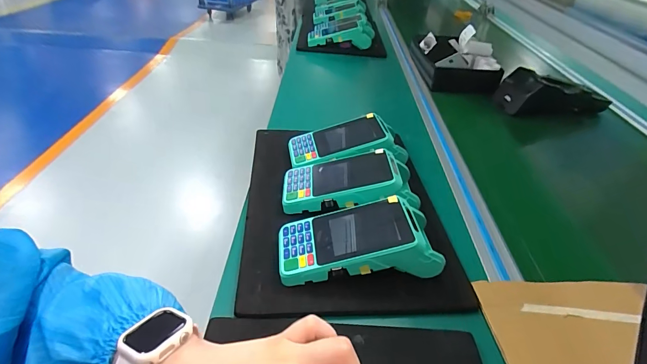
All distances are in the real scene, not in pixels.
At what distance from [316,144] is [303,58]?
57.3 centimetres

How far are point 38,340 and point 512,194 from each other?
2.982 ft

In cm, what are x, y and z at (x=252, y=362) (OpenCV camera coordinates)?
(-4.6, 11.8, 23.1)

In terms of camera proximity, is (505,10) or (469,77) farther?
(505,10)

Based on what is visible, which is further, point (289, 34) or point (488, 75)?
point (289, 34)

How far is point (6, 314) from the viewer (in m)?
0.250

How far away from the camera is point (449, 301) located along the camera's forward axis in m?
0.373

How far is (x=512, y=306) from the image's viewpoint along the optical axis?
37.1 centimetres

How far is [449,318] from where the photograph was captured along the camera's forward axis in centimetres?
36.1

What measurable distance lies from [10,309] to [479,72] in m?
0.871

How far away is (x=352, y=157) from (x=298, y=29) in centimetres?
81.9

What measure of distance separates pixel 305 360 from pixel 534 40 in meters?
1.703

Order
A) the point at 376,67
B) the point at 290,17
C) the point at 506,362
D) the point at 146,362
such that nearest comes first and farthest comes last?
the point at 146,362 → the point at 506,362 → the point at 376,67 → the point at 290,17

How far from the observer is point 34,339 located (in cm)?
24.8

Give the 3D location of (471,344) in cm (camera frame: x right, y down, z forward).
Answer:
(14.0, 15.3, 33.4)

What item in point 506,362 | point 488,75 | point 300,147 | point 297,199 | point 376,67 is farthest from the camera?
point 376,67

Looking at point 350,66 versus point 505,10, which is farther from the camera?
point 505,10

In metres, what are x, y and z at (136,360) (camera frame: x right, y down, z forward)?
(-0.121, 0.115, 0.228)

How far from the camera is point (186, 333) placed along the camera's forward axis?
249 millimetres

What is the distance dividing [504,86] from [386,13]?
1.011 m

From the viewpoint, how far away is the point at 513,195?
2.837 ft

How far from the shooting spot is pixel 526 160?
813 mm

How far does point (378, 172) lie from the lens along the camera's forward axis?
48.0cm
